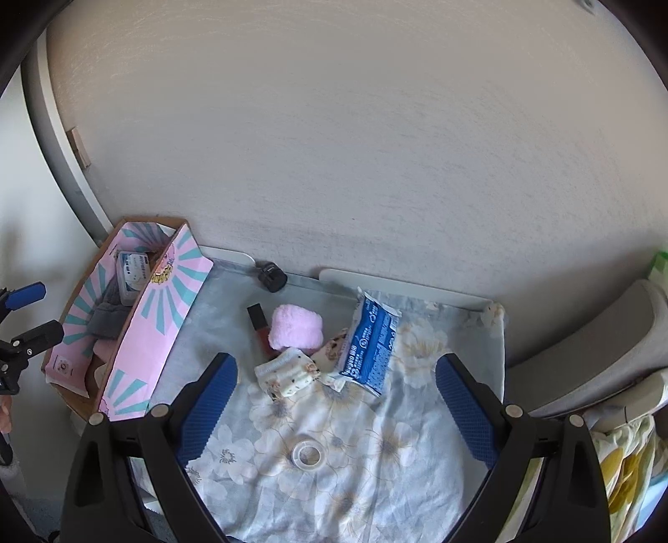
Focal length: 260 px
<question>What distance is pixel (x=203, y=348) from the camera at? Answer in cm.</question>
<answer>Its depth is about 32.3 centimetres.</answer>
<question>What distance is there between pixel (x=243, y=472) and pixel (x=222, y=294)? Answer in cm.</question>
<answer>That's roughly 26.0 centimetres.</answer>
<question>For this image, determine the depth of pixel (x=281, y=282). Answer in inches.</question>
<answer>Around 14.6 inches.</answer>
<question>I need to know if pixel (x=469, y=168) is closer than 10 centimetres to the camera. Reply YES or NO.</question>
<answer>NO</answer>
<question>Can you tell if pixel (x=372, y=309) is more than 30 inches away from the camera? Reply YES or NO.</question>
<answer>NO</answer>
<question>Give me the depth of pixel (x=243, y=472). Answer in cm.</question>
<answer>I'd estimate 23.6 centimetres.</answer>
